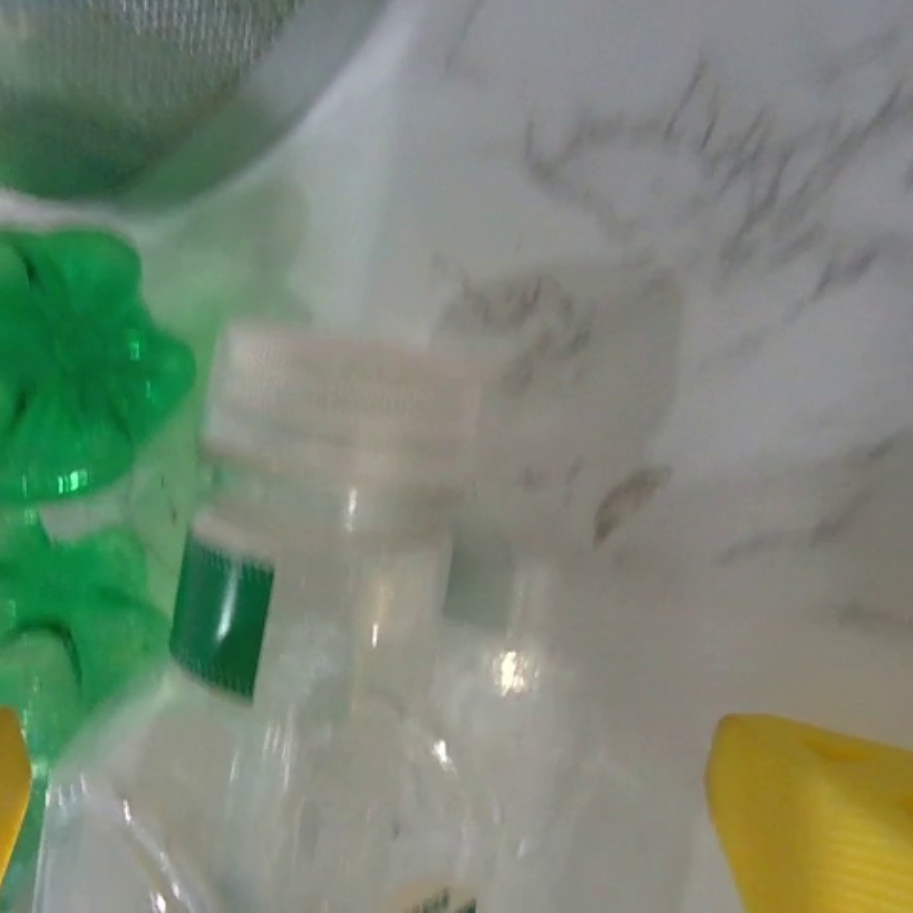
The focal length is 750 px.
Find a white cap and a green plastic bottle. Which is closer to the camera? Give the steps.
White cap: at (318, 404), depth ≈ 9.9 cm
Green plastic bottle: at (14, 379), depth ≈ 14.4 cm
Depths: 9.9 < 14.4
Answer: white cap
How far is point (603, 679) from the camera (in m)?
0.11
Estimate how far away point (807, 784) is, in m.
0.07
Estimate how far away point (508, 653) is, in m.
0.12
